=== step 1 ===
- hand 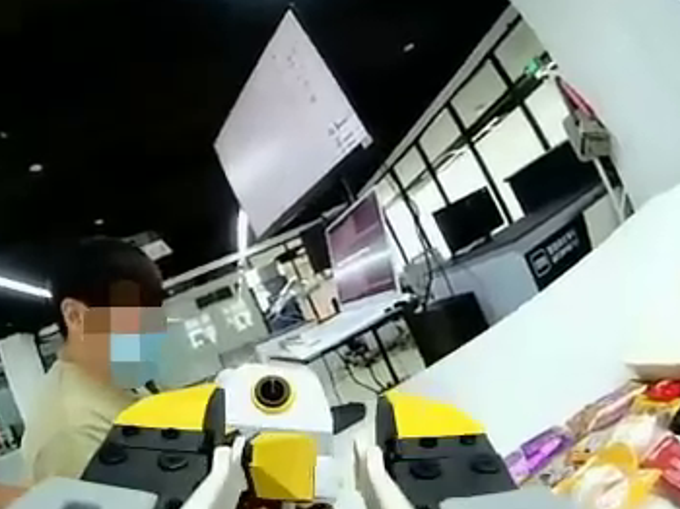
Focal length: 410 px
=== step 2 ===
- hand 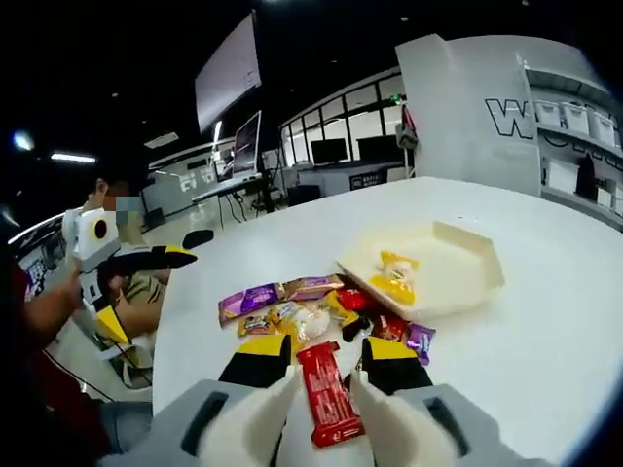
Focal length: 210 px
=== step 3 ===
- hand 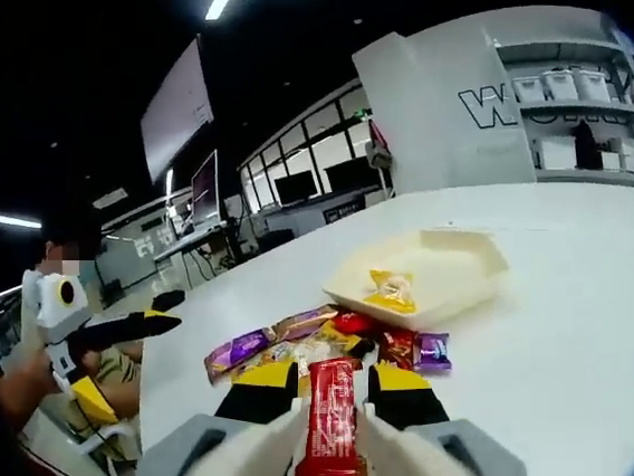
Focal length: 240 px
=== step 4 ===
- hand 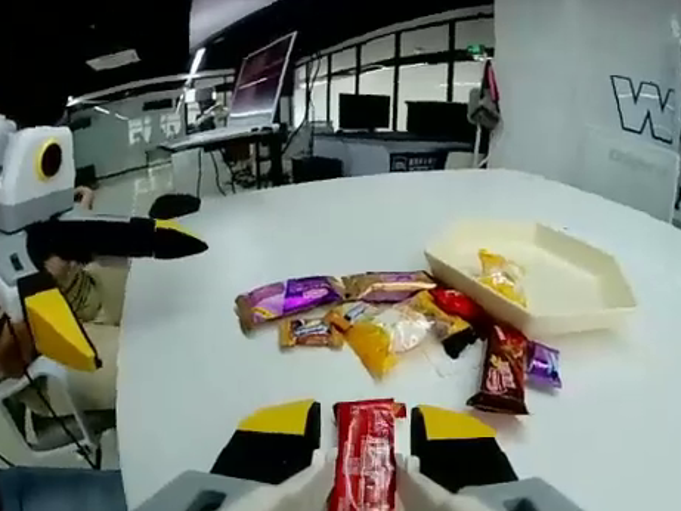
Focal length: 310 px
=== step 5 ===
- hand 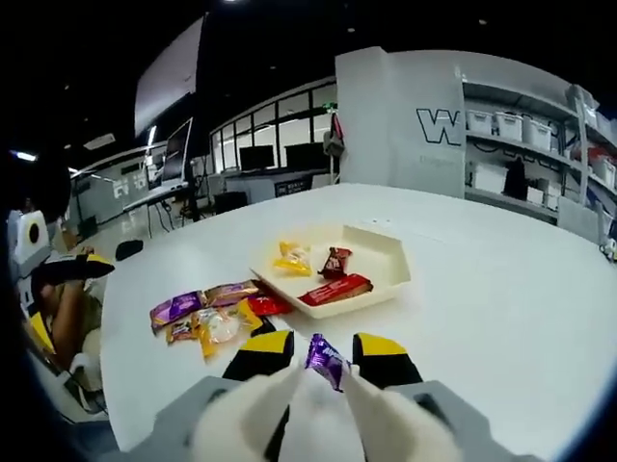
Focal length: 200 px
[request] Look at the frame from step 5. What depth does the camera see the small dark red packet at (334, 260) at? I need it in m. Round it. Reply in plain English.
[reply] The small dark red packet at (334, 260) sits 0.3 meters from the camera.
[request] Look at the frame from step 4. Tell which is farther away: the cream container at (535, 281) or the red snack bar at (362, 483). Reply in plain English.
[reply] Depth comparison of the cream container at (535, 281) and the red snack bar at (362, 483): the farther is the cream container.
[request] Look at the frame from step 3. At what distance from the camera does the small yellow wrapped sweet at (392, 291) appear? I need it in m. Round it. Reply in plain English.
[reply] The camera's distance to the small yellow wrapped sweet at (392, 291) comes out to 0.2 meters.
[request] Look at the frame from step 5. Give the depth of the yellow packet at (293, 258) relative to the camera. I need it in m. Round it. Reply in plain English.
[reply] The depth of the yellow packet at (293, 258) is 0.3 meters.
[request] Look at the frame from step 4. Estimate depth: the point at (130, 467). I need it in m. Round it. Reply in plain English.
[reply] Looking through the camera, the point at (130, 467) is about 0.1 meters away.
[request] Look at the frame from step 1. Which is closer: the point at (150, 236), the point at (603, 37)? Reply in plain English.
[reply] Out of the point at (150, 236) and the point at (603, 37), closest to the camera is the point at (603, 37).
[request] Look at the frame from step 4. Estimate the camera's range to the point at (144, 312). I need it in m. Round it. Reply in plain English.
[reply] In camera coordinates, the point at (144, 312) has a depth of 0.2 meters.
